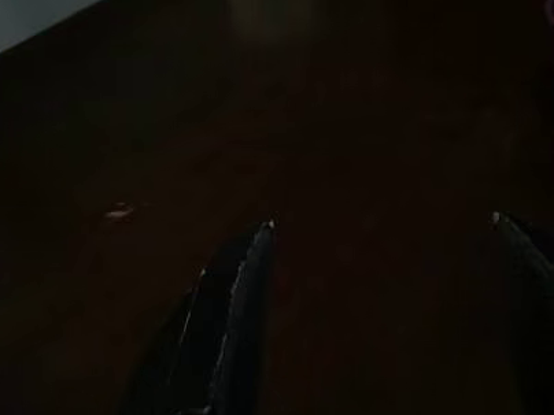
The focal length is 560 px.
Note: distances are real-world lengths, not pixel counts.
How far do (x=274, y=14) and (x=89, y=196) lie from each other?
238 millimetres

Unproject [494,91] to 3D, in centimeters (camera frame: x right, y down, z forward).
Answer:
(14.3, -7.7, 35.2)

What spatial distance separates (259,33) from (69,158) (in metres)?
0.184

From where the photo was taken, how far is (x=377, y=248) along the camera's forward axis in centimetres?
27.8

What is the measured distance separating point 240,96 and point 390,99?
0.106 metres

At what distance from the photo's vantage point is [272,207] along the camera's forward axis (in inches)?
12.31

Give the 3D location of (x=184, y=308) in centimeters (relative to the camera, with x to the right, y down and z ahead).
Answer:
(-1.3, 1.4, 8.3)

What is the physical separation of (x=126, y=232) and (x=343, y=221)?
0.119 m

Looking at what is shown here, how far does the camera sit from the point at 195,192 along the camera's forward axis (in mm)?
333

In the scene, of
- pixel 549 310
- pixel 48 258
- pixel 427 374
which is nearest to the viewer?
pixel 549 310

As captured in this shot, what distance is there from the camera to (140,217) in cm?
32.7

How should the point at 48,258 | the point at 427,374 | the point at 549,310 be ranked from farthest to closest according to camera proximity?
the point at 48,258 > the point at 427,374 > the point at 549,310

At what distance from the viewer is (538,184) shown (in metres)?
0.288

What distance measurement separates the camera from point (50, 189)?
1.180 feet

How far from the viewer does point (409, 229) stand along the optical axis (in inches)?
11.13

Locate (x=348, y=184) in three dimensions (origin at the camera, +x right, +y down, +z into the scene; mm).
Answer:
(41, -13, 315)

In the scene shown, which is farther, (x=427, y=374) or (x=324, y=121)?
(x=324, y=121)

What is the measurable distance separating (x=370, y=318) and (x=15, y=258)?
0.197 meters

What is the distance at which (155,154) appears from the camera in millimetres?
366

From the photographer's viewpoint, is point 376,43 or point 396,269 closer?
point 396,269

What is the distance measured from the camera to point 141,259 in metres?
0.303

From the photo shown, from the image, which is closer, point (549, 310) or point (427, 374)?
point (549, 310)

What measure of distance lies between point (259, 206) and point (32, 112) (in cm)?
21.5
